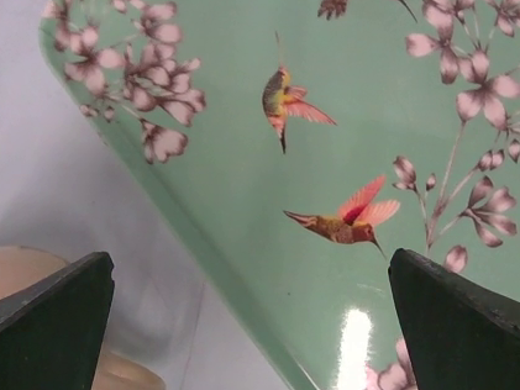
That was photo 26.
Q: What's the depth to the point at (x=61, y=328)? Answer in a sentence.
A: I'd estimate 110mm.
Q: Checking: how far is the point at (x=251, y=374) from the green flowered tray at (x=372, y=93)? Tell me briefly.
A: About 197mm, straight-line.
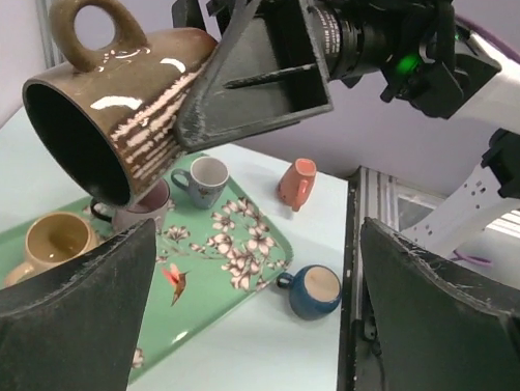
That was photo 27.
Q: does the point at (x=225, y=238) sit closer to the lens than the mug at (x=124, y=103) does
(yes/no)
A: No
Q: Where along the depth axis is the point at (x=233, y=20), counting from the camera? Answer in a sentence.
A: Its depth is about 193mm.
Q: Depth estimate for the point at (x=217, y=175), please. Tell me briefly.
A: Roughly 739mm from the viewpoint.
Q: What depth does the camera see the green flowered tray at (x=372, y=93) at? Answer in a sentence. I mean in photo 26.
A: It's 323mm away.
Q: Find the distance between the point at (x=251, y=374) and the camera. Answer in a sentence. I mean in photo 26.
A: The depth is 294mm.
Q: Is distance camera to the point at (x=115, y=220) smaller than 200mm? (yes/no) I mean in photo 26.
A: No
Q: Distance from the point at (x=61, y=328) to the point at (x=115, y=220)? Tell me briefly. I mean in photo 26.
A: About 205mm, straight-line.
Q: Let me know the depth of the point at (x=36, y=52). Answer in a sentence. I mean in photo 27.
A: It's 810mm away.
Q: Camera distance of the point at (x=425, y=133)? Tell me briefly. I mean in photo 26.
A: Looks like 319mm.
